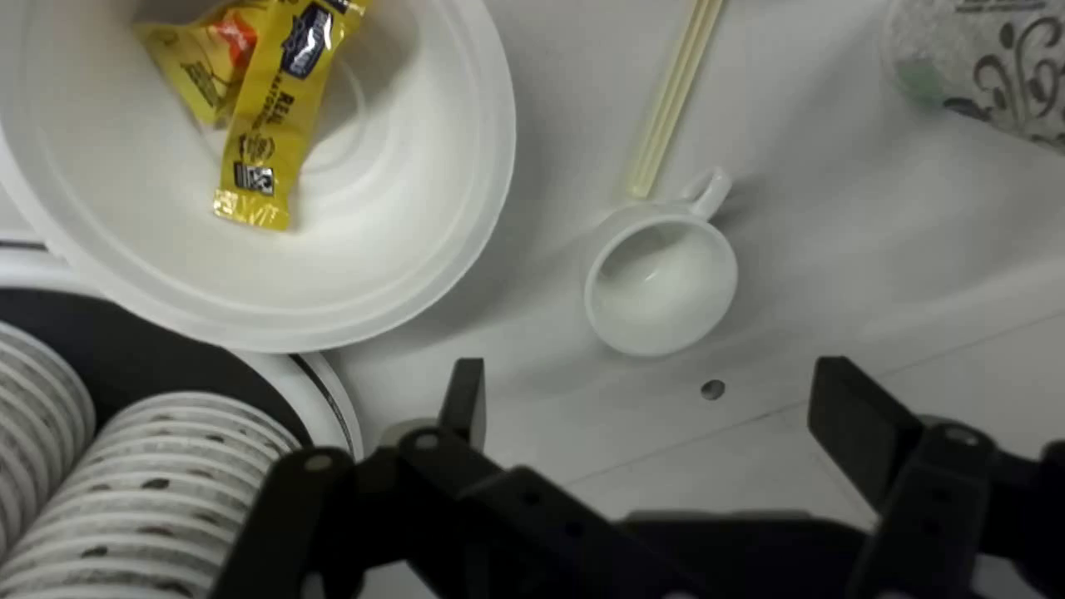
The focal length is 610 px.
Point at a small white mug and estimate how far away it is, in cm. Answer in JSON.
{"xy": [660, 271], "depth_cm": 27.1}
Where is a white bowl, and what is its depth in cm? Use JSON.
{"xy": [109, 156], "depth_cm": 20.8}
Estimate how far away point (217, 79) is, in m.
0.22
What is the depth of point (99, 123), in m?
0.21
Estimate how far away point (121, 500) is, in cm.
20.0
